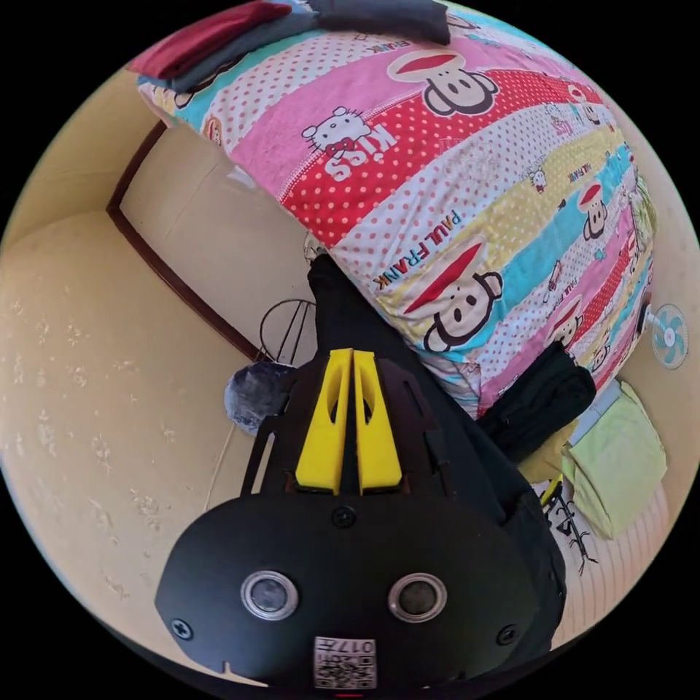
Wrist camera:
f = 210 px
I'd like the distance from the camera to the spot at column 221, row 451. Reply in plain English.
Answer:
Looking through the camera, the spot at column 221, row 451 is about 54.2 cm away.
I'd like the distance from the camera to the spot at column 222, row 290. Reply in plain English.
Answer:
Looking through the camera, the spot at column 222, row 290 is about 80.7 cm away.
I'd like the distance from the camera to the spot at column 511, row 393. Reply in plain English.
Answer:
Looking through the camera, the spot at column 511, row 393 is about 41.9 cm away.
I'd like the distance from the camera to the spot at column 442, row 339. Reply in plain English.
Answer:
Looking through the camera, the spot at column 442, row 339 is about 33.2 cm away.
